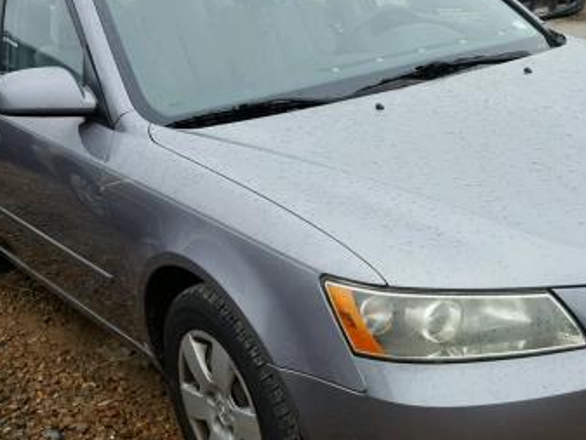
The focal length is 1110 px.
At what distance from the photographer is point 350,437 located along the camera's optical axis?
8.11 ft

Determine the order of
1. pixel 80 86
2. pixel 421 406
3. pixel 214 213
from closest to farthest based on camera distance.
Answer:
pixel 421 406
pixel 214 213
pixel 80 86

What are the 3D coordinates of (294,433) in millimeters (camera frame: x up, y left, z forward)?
(-511, -5, 2642)

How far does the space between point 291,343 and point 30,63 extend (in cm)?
183

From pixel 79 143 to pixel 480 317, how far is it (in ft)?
5.13

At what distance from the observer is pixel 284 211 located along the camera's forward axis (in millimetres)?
2645

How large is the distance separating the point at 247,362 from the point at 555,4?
2697mm

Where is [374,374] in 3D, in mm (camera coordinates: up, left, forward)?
(-335, -177, 2385)

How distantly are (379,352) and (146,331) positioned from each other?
107 cm

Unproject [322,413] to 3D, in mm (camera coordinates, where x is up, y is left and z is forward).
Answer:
(-437, -67, 2503)

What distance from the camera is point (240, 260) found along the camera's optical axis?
2688 millimetres

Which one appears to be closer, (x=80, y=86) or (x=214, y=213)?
(x=214, y=213)

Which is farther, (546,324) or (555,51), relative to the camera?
(555,51)

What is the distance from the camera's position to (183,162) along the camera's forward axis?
9.80ft

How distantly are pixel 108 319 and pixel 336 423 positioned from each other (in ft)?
4.30

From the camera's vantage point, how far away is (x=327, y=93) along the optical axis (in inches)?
129

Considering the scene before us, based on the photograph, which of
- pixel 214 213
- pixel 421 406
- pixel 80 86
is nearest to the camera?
pixel 421 406

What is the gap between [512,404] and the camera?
2.30 metres

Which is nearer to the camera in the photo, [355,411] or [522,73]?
[355,411]

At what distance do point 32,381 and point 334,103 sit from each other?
1748mm

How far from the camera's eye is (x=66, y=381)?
4.16 metres

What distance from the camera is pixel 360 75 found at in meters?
3.39

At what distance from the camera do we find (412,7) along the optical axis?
379cm
